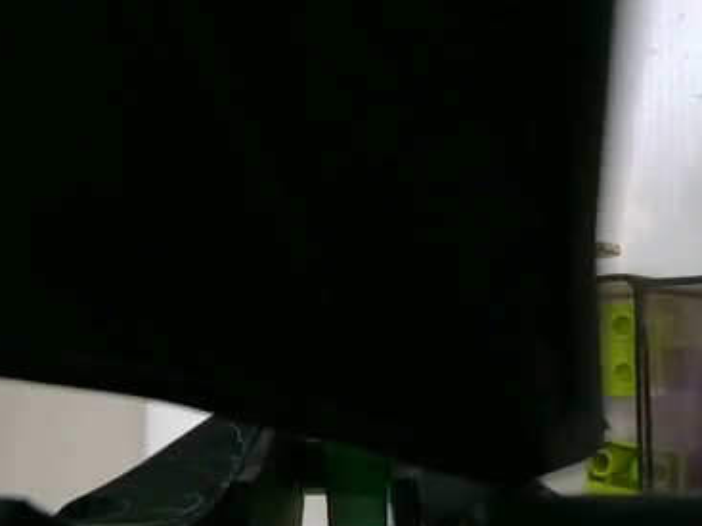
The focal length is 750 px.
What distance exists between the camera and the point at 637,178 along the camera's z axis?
0.270 metres

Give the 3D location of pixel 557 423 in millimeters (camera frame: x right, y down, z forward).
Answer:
(19, 15, 67)

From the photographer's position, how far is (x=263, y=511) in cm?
7.2

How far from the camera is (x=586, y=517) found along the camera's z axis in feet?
0.105

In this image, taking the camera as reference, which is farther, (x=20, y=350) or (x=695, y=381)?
(x=695, y=381)

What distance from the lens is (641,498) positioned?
3.3 cm

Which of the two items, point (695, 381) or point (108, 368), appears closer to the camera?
point (108, 368)

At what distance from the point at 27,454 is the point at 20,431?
1.5cm

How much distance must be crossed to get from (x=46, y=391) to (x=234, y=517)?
436 mm

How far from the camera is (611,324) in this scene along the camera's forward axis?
0.249 meters

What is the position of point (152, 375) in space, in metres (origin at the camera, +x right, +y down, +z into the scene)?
(-0.015, 0.009, 0.056)

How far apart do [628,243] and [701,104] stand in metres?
0.054

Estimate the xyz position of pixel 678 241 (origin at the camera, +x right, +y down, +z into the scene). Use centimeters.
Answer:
(11.4, -0.7, 25.8)

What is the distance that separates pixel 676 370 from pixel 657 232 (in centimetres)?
5.0

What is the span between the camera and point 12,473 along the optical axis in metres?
0.445

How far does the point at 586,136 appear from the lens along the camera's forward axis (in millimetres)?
54

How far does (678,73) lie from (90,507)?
0.252 metres

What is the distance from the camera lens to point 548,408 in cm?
6.5

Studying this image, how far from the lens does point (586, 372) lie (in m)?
0.065

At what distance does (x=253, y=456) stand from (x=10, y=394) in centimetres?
41.2
